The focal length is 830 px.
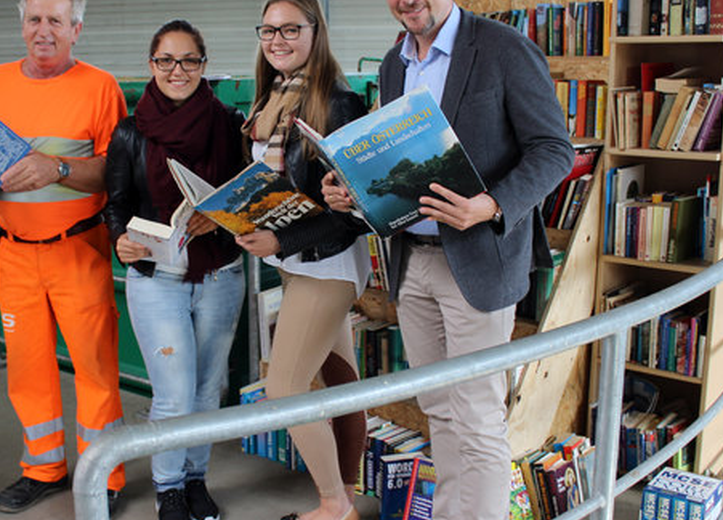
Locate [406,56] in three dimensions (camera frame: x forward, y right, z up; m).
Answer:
(2.25, 0.12, 0.55)

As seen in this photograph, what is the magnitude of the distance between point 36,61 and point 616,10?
85.2 inches

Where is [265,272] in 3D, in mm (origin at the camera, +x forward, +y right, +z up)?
(3827, -444, -55)

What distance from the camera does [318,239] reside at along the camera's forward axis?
237 centimetres

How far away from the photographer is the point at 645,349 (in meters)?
3.42

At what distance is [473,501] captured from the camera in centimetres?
221

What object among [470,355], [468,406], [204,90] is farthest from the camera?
[204,90]

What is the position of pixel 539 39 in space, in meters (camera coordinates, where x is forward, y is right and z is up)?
(3.78, 0.80, 0.99)

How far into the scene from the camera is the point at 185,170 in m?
2.24

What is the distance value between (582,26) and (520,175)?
1.91m

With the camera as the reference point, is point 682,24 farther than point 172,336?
Yes

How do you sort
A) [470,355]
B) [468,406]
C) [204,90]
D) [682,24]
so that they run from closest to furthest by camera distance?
[470,355] < [468,406] < [204,90] < [682,24]

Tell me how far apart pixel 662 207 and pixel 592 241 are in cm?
29

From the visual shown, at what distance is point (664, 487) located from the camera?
2.82 metres

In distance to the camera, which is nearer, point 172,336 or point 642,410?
point 172,336

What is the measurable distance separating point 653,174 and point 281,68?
2.01m

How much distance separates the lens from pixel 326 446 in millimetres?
2625

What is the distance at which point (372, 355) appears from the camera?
11.4 feet

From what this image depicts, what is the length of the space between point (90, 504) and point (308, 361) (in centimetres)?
150

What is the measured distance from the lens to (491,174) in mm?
2105

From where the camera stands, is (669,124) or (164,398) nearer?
(164,398)

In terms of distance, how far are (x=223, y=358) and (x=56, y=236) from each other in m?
0.70

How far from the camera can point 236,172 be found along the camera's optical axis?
2.69 m
